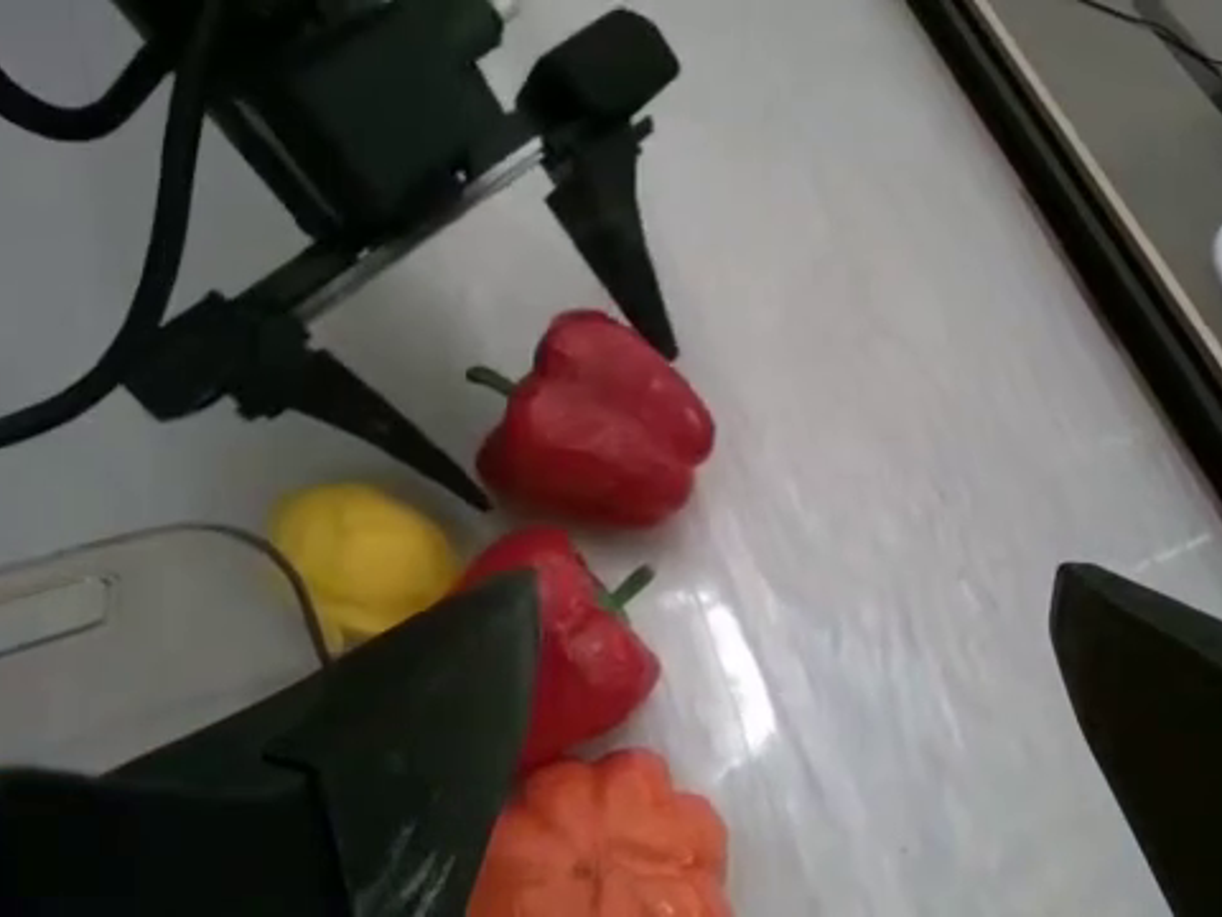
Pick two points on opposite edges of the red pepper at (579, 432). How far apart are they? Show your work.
Real span ≈ 6.9 cm
Endpoints: (514, 498), (658, 354)
Span in the image = √((658 - 514)² + (498 - 354)²) = 204 px
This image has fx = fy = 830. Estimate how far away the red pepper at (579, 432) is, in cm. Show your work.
Distance = focal length · real span / span in the image = 830 · 6.9 / 204 = 28.1 cm
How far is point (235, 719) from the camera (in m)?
0.068
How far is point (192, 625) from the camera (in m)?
0.292
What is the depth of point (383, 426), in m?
0.255
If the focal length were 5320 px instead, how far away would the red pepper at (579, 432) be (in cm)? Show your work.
Distance = focal length · real span / span in the image = 5320 · 6.9 / 204 = 179.9 cm
